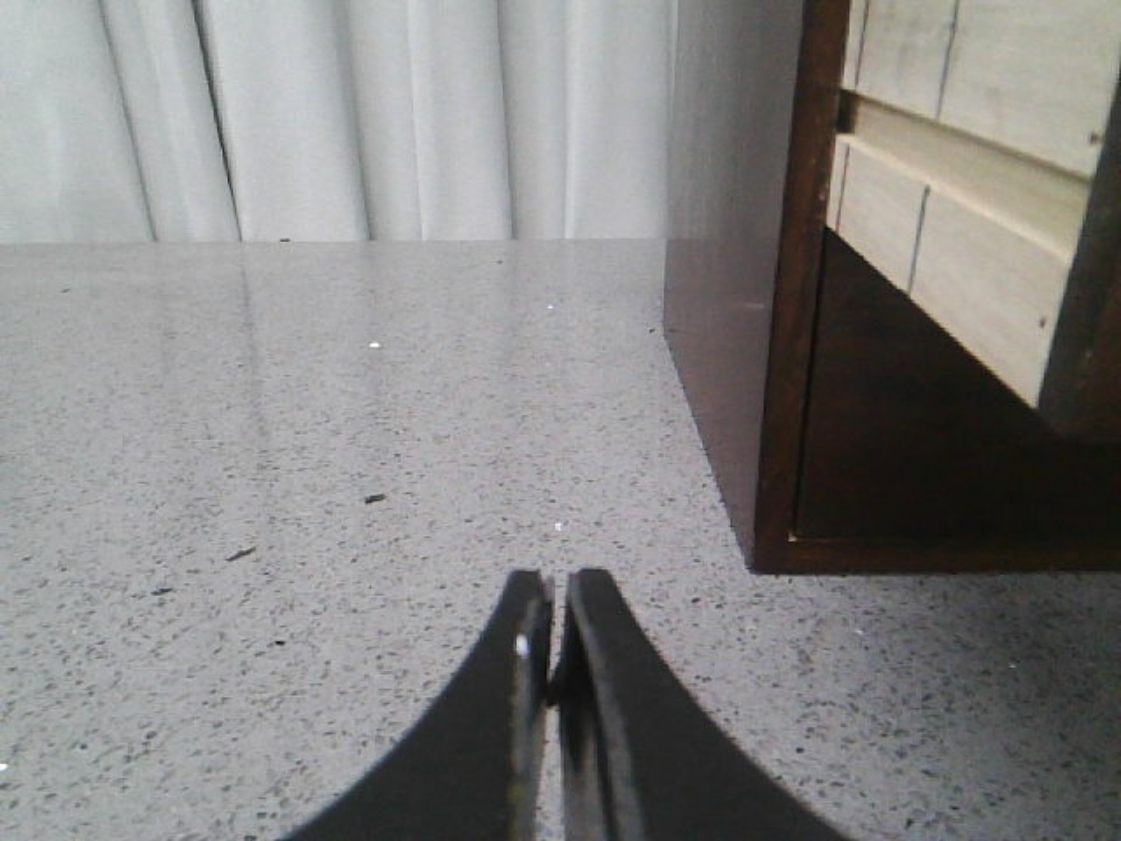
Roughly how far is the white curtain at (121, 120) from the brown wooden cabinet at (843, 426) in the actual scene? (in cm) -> approx. 63.3 cm
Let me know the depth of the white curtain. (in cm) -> approx. 67.6 cm
